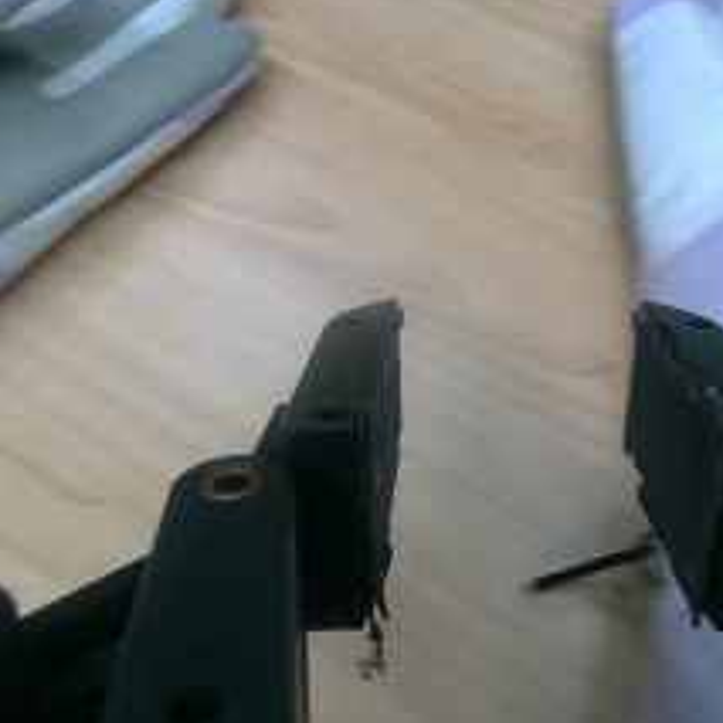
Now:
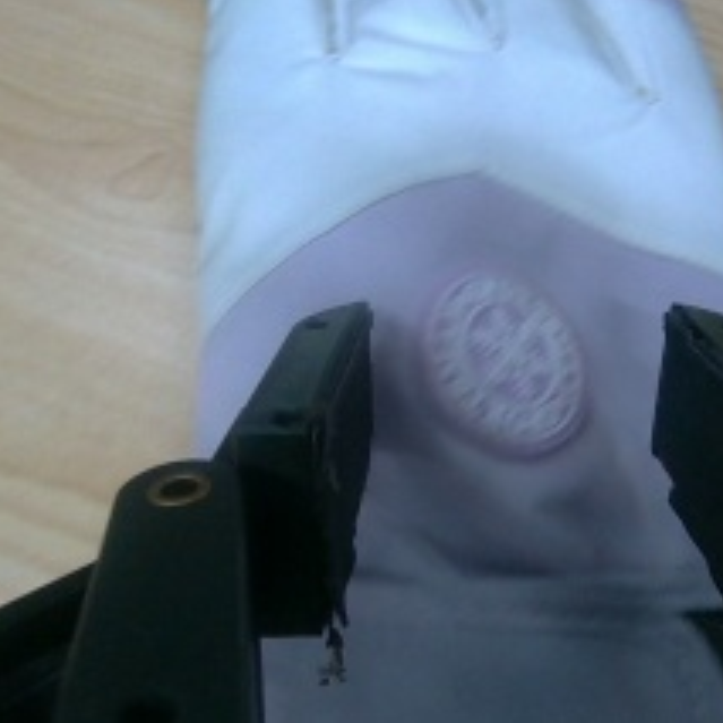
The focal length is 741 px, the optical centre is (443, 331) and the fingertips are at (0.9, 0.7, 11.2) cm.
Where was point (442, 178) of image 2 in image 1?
out of view
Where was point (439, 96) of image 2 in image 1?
out of view
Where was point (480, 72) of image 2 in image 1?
out of view
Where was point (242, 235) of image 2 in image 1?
[698, 191]
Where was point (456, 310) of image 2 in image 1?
out of view
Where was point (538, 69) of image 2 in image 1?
out of view
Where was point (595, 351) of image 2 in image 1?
out of view
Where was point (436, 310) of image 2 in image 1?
out of view
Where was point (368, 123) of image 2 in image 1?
out of view
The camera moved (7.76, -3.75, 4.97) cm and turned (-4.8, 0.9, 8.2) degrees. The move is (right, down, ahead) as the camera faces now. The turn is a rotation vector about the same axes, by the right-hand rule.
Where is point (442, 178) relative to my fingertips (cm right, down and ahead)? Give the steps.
In image 1: out of view, so can't triangulate
Estimated depth: about 10.3 cm
Right of the camera = (x - centre x) * depth / focal length = (442 - 443) * 10.3 / 741 = 0.0 cm
Down from the camera = (y - centre y) * depth / focal length = (178 - 331) * 10.3 / 741 = -2.1 cm
Offset = (right, down, depth) - fingertips = (0.0, -2.1, 10.3) - (0.9, 0.7, 11.2) = (-0.9, -2.8, -0.9) cm
Between the fingers? no
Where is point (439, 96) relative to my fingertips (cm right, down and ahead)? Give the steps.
In image 1: out of view, so can't triangulate
Estimated depth: about 11.6 cm
Right of the camera = (x - centre x) * depth / focal length = (439 - 443) * 11.6 / 741 = -0.1 cm
Down from the camera = (y - centre y) * depth / focal length = (96 - 331) * 11.6 / 741 = -3.7 cm
Offset = (right, down, depth) - fingertips = (-0.1, -3.7, 11.6) - (0.9, 0.7, 11.2) = (-1.0, -4.4, 0.4) cm
Between the fingers? no
